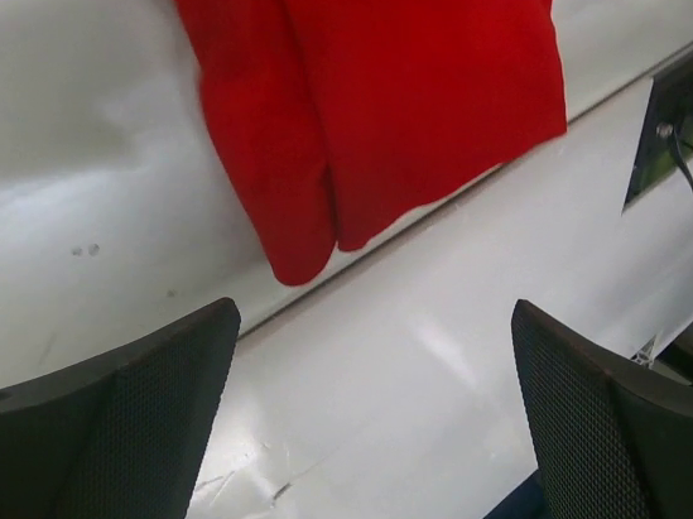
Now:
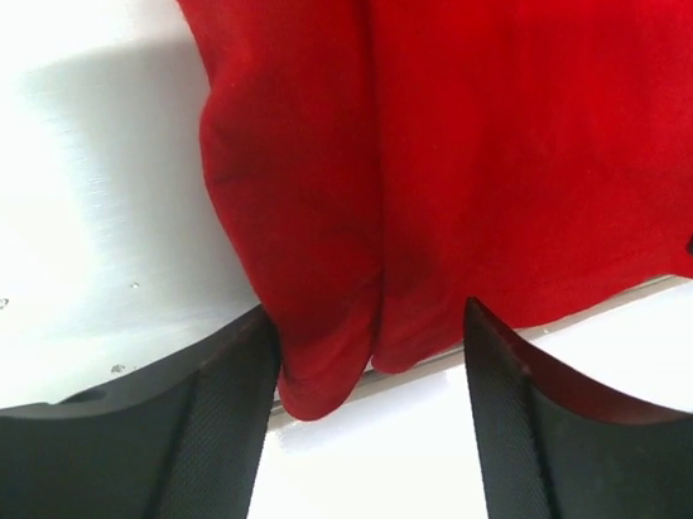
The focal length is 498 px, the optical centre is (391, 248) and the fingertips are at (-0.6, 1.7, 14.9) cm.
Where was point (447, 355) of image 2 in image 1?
[394, 237]
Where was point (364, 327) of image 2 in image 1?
[324, 215]
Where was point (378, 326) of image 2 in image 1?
[334, 216]
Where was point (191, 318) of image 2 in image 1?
[215, 241]
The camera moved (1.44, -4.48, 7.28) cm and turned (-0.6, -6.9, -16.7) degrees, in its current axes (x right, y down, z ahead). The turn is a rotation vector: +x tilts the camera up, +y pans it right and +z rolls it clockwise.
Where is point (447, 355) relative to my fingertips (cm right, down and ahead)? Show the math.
Same point in image 1: (394, 237)
Lens distortion: small
With the camera's turn undone = (394, 237) rotated by (0.6, 6.9, 16.7) degrees = (457, 242)
Shift in y = 242 - 355 = -113 px
Pixels from centre = 242 - 248 = -6 px
Depth = (focal length × move down - pixels from centre × move ahead) / shift = (498 × (-4.48) - (-6) × 7.28) / (-113) = (-2231.04 - (-43.68)) / (-113) = -2187.36 / (-113) = 19.4 cm
Right of the camera = (x - centre x) × depth / focal length = (447 - 391) × 19.4 / 498 = 2.2 cm
Down from the camera = (y - centre y) × depth / focal length = (355 - 248) × 19.4 / 498 = 4.2 cm
Offset = (right, down, depth) - fingertips = (2.2, 4.2, 19.4) - (-0.6, 1.7, 14.9) = (2.8, 2.5, 4.5) cm
Is that point where the fingertips would close? no
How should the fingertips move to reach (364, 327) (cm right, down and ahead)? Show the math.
Same point in image 1: (324, 215)
Lens distortion: small
With the camera's turn undone = (324, 215) rotated by (0.6, 6.9, 16.7) degrees = (396, 201)
Shift in y = 201 - 327 = -126 px
Pixels from centre = 201 - 248 = -47 px
Depth = (focal length × move down - pixels from centre × move ahead) / shift = (498 × (-4.48) - (-47) × 7.28) / (-126) = (-2231.04 - (-342.16)) / (-126) = -1888.88 / (-126) = 15.0 cm
Right of the camera = (x - centre x) × depth / focal length = (364 - 391) × 15.0 / 498 = -0.8 cm
Down from the camera = (y - centre y) × depth / focal length = (327 - 248) × 15.0 / 498 = 2.4 cm
Offset = (right, down, depth) - fingertips = (-0.8, 2.4, 15.0) - (-0.6, 1.7, 14.9) = (-0.2, 0.7, 0.1) cm
Is that point where the fingertips would close? yes
